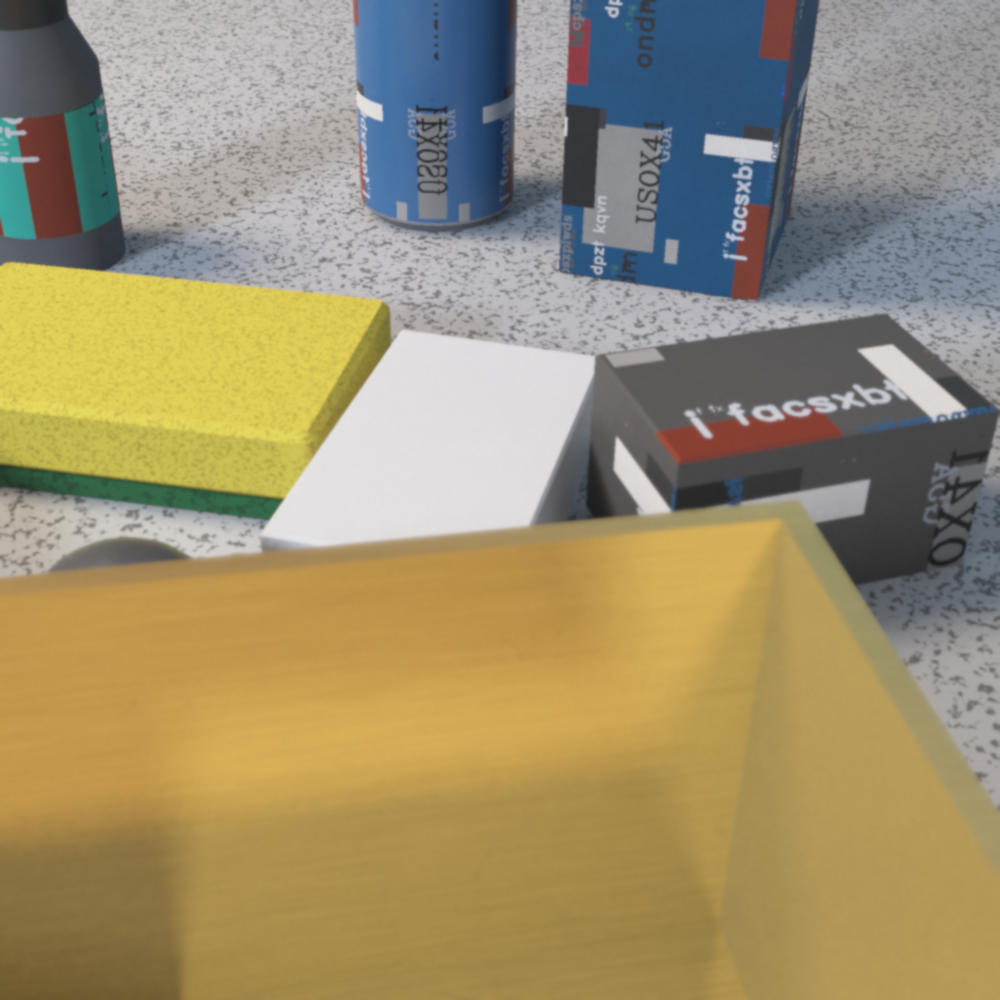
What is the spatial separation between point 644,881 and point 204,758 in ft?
0.251

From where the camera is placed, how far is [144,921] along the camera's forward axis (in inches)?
8.38

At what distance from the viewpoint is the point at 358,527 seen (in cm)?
29.6

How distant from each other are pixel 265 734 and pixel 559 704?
42 mm

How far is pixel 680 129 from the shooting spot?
0.416 m

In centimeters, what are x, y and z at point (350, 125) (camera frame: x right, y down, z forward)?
(-5.9, -14.8, 56.3)

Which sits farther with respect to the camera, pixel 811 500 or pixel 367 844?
pixel 811 500

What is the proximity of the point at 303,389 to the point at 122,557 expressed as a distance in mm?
91

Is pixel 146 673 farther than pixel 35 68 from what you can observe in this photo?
No

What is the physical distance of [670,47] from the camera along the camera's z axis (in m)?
0.404

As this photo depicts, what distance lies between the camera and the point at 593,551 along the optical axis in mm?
189

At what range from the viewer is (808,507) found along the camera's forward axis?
0.993ft

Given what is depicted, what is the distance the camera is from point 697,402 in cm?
30.4

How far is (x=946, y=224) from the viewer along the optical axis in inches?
19.34

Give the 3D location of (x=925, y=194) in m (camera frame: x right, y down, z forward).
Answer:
(0.154, -0.110, 0.513)

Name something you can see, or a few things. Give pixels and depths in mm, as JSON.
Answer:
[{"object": "sponge", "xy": [174, 385], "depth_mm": 341}]

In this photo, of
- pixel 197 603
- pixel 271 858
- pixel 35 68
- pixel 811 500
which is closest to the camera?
pixel 197 603

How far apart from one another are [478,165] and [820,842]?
32.2cm
